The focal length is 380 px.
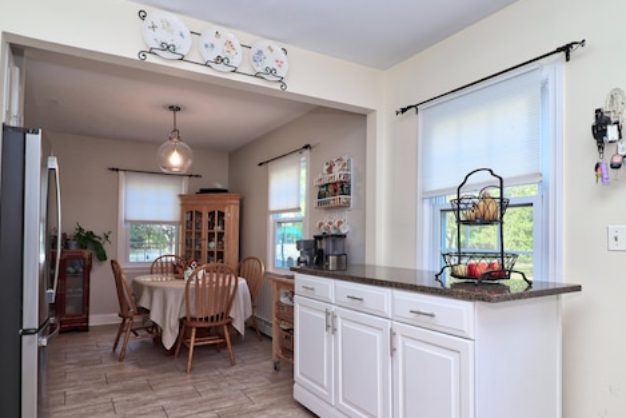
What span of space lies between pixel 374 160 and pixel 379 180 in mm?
169

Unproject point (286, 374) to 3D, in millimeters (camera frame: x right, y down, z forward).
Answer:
(-239, 1447, 3235)

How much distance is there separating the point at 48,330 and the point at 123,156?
3.54 m

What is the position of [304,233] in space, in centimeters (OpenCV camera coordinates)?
(-10, 27, 411)

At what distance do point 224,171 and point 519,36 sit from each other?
14.7 feet

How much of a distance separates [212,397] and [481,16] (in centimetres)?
310

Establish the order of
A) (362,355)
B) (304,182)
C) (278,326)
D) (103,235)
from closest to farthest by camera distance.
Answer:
(362,355) → (278,326) → (304,182) → (103,235)

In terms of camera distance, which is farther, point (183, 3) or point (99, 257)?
point (99, 257)

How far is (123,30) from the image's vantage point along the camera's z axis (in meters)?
2.22

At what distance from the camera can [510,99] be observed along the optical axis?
7.64 ft

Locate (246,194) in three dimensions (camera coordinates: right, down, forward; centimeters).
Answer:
(-96, -19, 543)

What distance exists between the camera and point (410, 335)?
71.6 inches

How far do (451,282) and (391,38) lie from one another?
5.64ft

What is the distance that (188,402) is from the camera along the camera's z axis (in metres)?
2.60

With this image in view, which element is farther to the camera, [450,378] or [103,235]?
[103,235]

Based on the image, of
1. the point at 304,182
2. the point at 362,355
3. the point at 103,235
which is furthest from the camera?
the point at 103,235

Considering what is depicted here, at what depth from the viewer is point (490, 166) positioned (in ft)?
7.83

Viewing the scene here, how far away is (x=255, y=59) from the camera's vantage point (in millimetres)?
2603

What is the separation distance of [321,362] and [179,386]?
128 centimetres

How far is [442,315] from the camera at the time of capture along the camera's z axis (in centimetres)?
167

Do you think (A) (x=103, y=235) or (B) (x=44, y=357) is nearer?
(B) (x=44, y=357)

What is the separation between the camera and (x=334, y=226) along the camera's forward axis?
11.9 feet

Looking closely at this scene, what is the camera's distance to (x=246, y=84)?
2.64m
